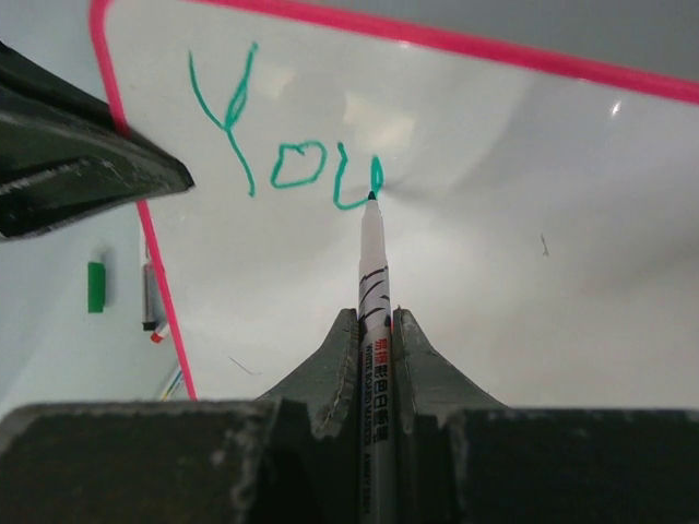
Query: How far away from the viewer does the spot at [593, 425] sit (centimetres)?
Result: 3.2 cm
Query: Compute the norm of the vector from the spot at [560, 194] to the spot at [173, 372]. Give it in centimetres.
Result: 33.4 cm
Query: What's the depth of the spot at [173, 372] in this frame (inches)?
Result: 15.4 in
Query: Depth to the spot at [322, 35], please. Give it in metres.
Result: 0.161 m
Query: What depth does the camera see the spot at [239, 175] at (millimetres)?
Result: 209 mm
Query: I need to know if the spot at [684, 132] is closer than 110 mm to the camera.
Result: no
